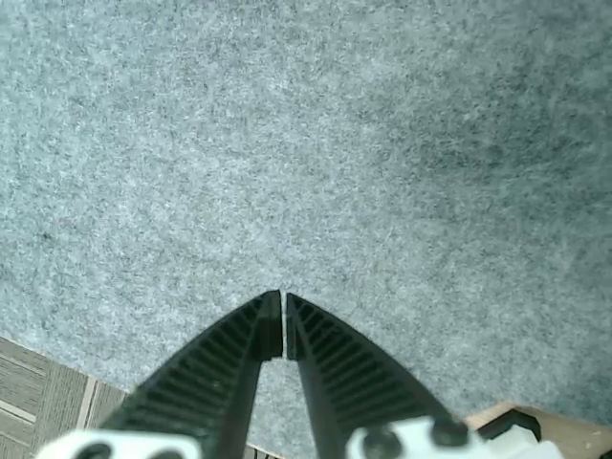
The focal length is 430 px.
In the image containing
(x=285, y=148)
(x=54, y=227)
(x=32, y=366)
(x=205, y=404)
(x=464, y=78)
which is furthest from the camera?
(x=32, y=366)

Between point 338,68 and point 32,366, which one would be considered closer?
point 338,68

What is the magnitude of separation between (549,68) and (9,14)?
27.4 centimetres

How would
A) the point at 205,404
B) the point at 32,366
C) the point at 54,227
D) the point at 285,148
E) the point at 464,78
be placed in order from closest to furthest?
the point at 205,404 < the point at 464,78 < the point at 285,148 < the point at 54,227 < the point at 32,366

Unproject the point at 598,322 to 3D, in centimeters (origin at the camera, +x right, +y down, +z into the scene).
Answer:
(14.2, 4.4, 20.9)

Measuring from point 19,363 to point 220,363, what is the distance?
4.034ft

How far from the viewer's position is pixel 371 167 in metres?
0.21

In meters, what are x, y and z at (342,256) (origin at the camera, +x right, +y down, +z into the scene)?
(0.020, 0.014, 0.226)

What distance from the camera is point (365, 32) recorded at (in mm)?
202

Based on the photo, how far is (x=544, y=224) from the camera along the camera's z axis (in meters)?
0.20

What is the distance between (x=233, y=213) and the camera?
0.759 feet

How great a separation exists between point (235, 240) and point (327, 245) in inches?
1.98

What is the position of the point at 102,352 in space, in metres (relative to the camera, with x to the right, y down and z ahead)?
(-0.123, 0.074, 0.263)

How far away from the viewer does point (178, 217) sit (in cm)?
23.7

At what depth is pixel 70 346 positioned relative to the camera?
0.870ft

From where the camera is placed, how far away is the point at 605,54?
0.613ft

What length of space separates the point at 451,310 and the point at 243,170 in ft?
0.42

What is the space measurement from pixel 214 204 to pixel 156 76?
0.07 m

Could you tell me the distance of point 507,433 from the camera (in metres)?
0.23

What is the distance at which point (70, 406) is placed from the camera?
3.515 ft

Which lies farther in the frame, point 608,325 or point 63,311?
point 63,311

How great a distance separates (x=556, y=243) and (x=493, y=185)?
0.04 m

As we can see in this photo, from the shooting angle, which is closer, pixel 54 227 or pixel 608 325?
pixel 608 325
